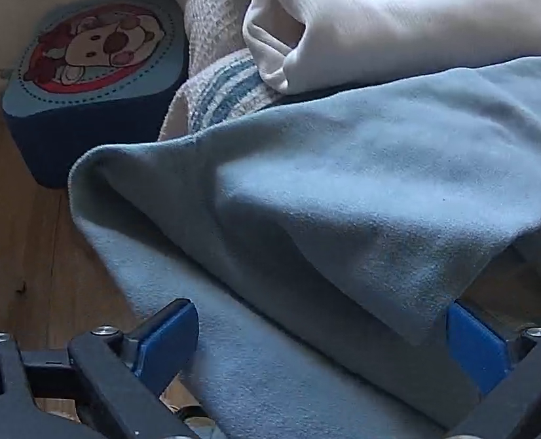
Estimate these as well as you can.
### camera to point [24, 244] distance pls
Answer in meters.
0.712 meters

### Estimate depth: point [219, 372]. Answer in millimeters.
152 millimeters

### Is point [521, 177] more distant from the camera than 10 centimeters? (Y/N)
Y

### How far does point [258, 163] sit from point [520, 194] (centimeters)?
11.0 centimeters

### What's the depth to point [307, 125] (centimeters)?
19.7 centimeters

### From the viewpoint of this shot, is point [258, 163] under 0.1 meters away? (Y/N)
N

